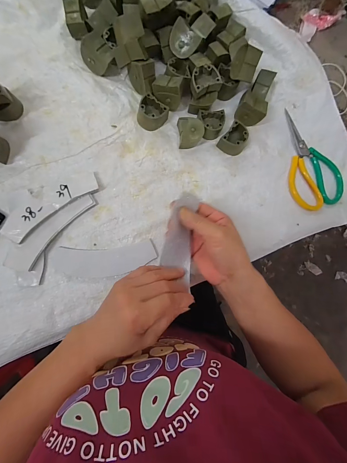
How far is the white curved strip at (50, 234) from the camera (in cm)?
36.7
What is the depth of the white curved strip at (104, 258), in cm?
38.1
